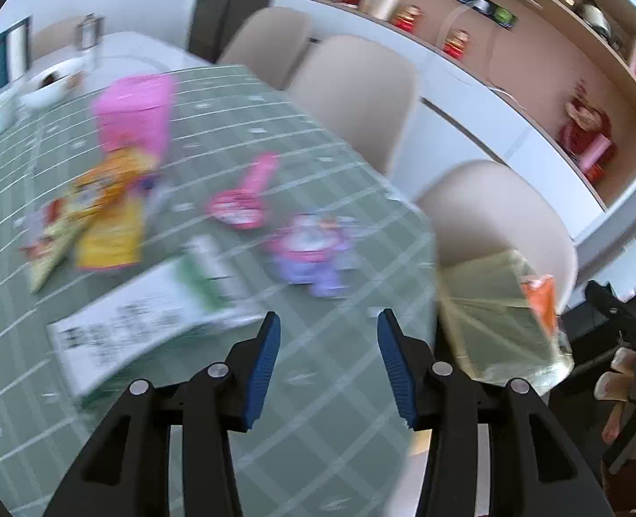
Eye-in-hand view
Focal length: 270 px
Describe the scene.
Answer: A black gripper with blue pads reaches over a table with a green checked tablecloth. On the table are a pink container, yellow packets, a white and green packet, and pink and purple toy-like items. Beige chairs stand around it, with a bin-like bag at the right and white cabinets and shelves behind.
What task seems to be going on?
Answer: Probably clearing items off a table
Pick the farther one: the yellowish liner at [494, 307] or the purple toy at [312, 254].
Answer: The yellowish liner.
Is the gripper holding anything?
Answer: No, its jaws are open and empty.
